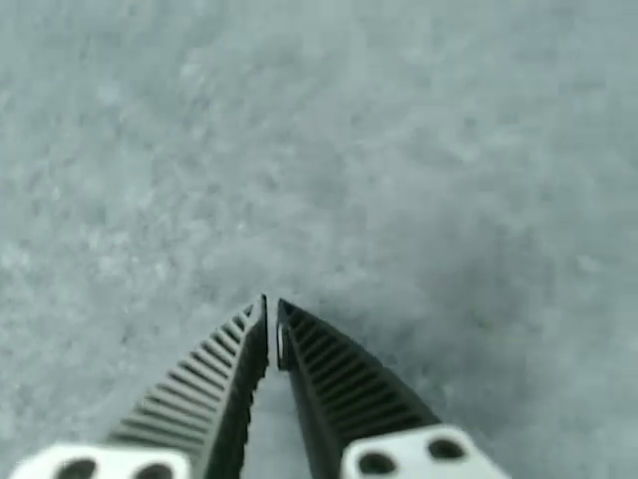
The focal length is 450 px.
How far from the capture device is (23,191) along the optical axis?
15.7 centimetres

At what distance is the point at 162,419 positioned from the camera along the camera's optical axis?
0.270ft

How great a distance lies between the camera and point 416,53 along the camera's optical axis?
177mm

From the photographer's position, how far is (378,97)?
0.173 metres

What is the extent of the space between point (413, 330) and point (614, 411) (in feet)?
0.239

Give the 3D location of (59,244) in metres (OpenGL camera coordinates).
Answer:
(-0.088, 0.000, -0.155)

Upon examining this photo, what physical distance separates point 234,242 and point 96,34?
0.096 metres

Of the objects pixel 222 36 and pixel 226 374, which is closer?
pixel 226 374

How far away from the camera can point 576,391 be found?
5.99 inches

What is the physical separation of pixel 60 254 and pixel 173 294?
0.041m

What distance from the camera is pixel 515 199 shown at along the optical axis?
0.555ft

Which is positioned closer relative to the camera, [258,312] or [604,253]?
[258,312]

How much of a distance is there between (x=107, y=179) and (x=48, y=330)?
5.5 cm

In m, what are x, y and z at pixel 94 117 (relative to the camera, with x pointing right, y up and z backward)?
(-0.081, 0.047, -0.165)

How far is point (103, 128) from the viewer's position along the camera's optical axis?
165mm

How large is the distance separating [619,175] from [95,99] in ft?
0.657

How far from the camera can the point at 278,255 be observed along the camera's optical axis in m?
0.159

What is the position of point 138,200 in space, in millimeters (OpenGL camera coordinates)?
(-64, 16, -161)

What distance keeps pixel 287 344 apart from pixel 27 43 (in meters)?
0.151

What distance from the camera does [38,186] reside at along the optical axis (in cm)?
15.8
